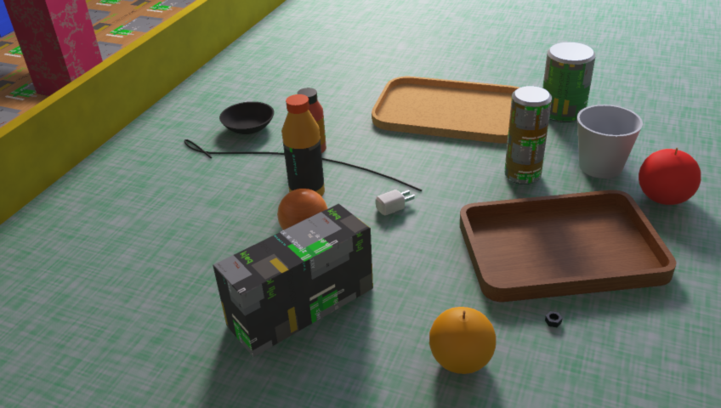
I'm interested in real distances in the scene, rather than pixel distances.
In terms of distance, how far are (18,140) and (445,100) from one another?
2.206 feet

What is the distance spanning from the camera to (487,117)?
115.7 centimetres

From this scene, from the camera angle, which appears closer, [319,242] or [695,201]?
[319,242]

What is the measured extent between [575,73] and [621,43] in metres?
0.353

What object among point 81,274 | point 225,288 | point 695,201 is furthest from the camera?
point 695,201

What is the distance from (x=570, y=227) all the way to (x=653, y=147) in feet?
0.839

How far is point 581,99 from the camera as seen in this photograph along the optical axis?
111.4 cm

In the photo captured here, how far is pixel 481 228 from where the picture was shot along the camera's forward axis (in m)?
0.928

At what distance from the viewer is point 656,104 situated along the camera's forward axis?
3.853ft

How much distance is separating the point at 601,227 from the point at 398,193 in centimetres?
27.2

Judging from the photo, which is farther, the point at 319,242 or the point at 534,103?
the point at 534,103

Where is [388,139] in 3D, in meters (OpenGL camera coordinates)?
(0.046, 0.103, -1.120)

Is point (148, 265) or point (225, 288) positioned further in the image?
point (148, 265)

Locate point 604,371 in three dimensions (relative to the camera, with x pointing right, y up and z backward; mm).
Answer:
(256, -176, -734)

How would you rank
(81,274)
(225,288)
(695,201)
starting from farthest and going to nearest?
1. (695,201)
2. (81,274)
3. (225,288)

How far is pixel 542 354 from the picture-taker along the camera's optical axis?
756 millimetres

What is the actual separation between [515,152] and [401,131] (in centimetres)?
22.3

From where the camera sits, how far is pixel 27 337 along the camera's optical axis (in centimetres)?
80.8

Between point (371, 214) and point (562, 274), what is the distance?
0.268 metres

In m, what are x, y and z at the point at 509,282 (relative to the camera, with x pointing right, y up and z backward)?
(0.180, -0.095, -0.843)

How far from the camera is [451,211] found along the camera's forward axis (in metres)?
0.965

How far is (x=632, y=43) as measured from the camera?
53.74 inches

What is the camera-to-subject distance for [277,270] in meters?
0.740
